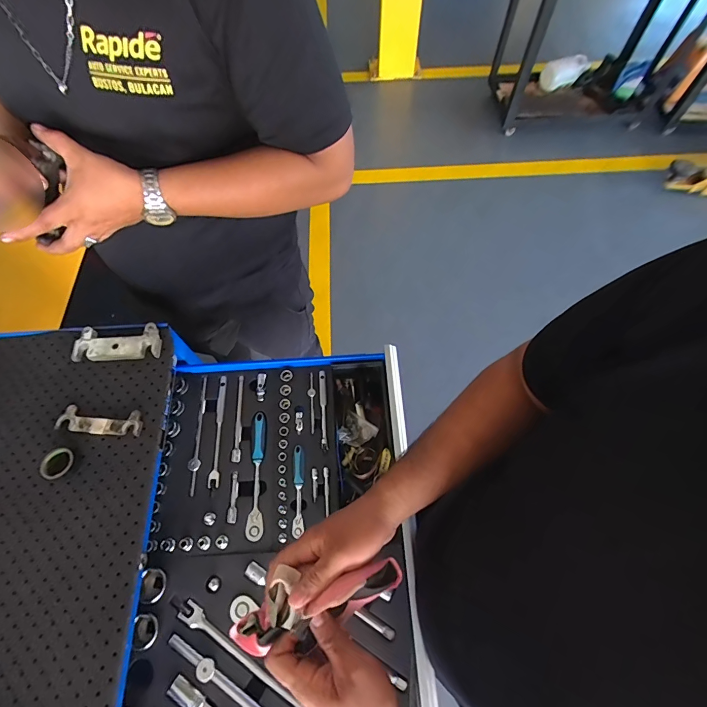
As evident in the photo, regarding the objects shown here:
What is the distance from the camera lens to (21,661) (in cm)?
43.3

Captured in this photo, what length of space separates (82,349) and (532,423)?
2.134 ft

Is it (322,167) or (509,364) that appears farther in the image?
(322,167)

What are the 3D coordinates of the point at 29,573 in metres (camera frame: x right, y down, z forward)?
(-0.402, 0.273, 0.472)

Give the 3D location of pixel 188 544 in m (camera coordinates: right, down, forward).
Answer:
(-0.238, 0.276, 0.550)

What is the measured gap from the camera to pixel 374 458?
61.7cm

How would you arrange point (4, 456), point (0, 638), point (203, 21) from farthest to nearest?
point (4, 456) → point (0, 638) → point (203, 21)

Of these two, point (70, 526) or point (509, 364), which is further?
point (70, 526)

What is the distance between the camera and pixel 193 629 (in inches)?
19.99

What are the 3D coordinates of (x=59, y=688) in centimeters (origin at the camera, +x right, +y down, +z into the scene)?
(-32.5, 37.0, 42.0)

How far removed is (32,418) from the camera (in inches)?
21.88

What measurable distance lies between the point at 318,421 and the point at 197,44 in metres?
0.504

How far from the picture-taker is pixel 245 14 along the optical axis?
0.387m

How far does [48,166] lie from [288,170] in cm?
28.4

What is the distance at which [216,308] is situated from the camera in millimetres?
738

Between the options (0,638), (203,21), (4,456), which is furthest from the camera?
(4,456)

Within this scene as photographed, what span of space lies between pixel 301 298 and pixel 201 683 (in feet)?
2.132

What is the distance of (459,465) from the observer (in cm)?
41.5

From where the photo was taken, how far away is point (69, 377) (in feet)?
1.912

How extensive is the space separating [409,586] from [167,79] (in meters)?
0.666

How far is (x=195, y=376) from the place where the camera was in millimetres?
665

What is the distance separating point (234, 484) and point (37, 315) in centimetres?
81.7
